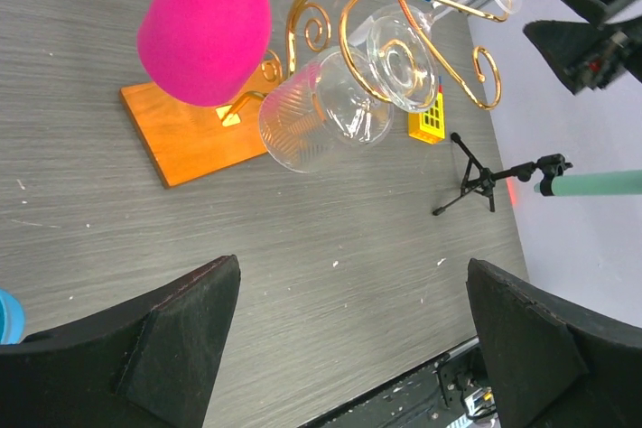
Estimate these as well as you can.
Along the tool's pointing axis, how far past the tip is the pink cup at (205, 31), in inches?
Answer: Approximately 6.5 in
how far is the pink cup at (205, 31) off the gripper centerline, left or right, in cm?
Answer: Left by 9.3 cm
